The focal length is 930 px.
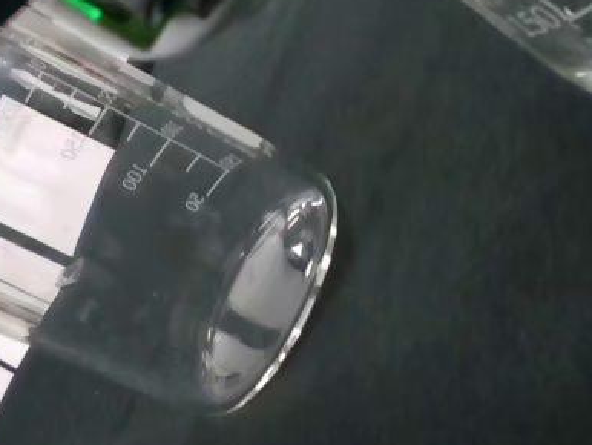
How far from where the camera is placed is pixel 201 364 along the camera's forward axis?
0.20 meters

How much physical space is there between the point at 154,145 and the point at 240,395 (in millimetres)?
57

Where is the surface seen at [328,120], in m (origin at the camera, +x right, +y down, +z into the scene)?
(0.009, -0.027, 0.245)

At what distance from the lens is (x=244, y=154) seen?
0.688 feet

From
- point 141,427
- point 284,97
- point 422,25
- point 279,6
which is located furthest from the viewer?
point 279,6

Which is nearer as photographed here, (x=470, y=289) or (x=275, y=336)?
(x=470, y=289)

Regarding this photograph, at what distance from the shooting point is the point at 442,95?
188 mm

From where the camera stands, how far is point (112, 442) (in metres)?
0.28

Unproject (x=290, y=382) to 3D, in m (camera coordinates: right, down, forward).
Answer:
(-0.001, 0.032, 0.190)

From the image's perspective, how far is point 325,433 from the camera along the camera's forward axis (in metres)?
0.17

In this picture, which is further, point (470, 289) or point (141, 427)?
point (141, 427)

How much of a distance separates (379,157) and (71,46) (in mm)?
68

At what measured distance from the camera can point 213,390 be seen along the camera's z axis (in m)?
0.21

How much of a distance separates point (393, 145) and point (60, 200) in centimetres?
6.9

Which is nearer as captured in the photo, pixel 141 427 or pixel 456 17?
pixel 456 17

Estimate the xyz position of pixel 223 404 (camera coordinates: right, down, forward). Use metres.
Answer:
(-0.016, 0.040, 0.209)

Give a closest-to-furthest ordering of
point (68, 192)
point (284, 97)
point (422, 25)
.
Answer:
point (68, 192) → point (422, 25) → point (284, 97)

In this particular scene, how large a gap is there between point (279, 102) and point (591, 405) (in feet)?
0.65

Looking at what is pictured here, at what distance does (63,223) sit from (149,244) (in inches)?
0.71

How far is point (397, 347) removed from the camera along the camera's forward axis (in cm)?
15.8

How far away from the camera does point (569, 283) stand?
125 mm

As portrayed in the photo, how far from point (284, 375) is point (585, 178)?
0.09 m

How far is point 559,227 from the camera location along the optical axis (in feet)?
0.43
